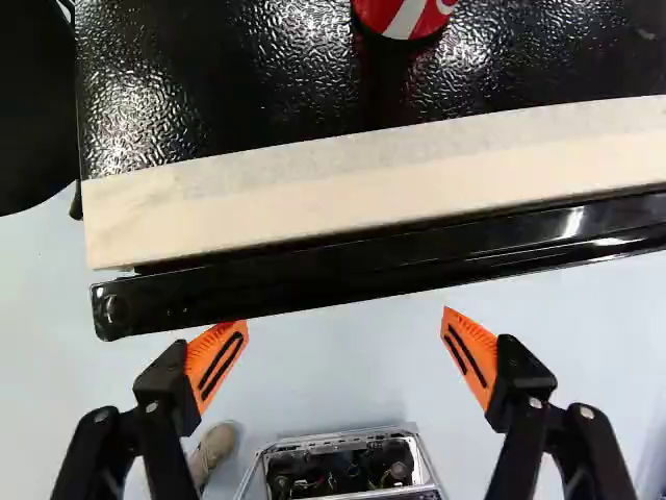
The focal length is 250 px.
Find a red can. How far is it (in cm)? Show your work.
Pixel: (401, 20)
Edge pixels: (360, 19), (447, 19)
Size in the image = 447 - 360 = 87 px
Actual size ≈ 4.5 cm
Depth = focal length × actual size / size in the image = 250 × 4.5 / 87 = 12.9 cm
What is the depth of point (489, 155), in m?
0.130
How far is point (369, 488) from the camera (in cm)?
75.6
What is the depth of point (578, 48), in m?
0.133
